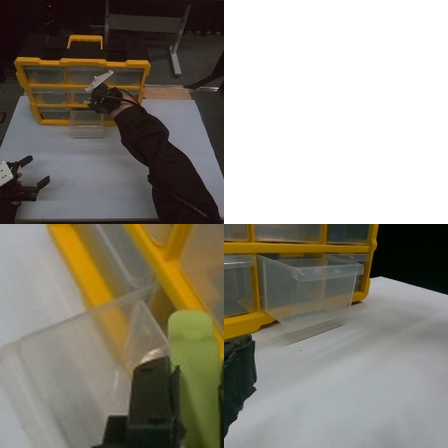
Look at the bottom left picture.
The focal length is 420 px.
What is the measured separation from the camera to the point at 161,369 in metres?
0.091

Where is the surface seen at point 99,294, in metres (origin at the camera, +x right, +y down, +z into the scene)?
(-0.008, -0.030, 0.312)

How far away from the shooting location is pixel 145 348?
23.0 centimetres

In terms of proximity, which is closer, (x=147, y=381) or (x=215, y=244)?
(x=147, y=381)

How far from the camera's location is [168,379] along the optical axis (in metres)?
0.088

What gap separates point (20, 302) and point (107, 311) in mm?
137

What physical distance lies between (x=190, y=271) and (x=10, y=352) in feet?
0.300

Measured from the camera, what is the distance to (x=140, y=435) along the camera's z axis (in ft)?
0.238

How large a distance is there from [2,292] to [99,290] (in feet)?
0.248

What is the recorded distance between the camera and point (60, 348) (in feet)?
0.678

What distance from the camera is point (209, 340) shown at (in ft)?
0.300

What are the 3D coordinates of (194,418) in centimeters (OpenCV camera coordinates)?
(1.7, 1.7, 8.5)

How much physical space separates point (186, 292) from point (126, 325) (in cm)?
3.8

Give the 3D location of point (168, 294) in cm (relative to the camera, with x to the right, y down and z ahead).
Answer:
(2.9, -2.1, 21.2)

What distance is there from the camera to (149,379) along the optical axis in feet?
0.289

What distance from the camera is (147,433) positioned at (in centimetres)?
7.2

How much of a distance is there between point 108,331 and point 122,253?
0.048 meters

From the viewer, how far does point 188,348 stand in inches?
3.51

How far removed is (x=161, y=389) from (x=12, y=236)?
11.93 inches
